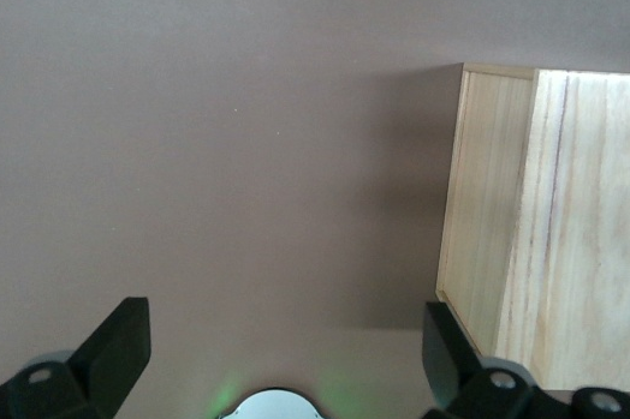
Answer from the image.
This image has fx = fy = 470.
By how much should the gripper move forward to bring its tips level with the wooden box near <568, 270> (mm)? About 304 millimetres
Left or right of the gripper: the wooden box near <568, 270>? Right
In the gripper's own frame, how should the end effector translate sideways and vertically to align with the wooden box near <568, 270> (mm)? 267 millimetres right, 86 millimetres down
